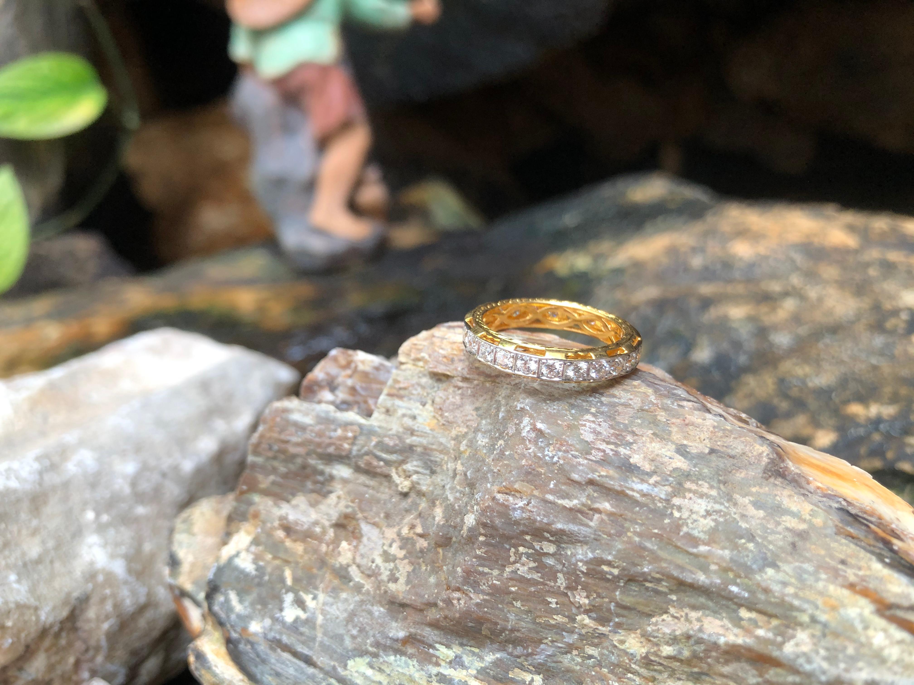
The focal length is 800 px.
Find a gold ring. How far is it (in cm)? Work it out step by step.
Pixel: (546, 354)
Edge pixels: (463, 329), (639, 351)
Apparent size = √((639 - 463)² + (351 - 329)²) = 177 px
Real size ≈ 2.1 cm
Distance from the camera = focal length · real size / apparent size = 800 · 2.1 / 177 = 9.5 cm
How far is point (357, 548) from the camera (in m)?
0.095
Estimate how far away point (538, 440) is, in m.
0.090
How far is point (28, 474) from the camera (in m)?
0.106
